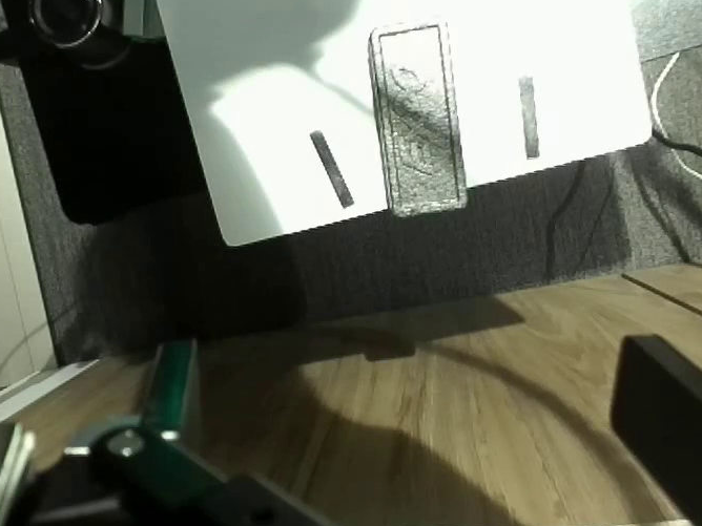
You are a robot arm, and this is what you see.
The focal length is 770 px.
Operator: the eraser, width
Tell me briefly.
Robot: The eraser: about 5.1 cm.
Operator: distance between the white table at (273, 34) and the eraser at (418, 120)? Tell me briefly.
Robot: Looks like 12.5 cm.
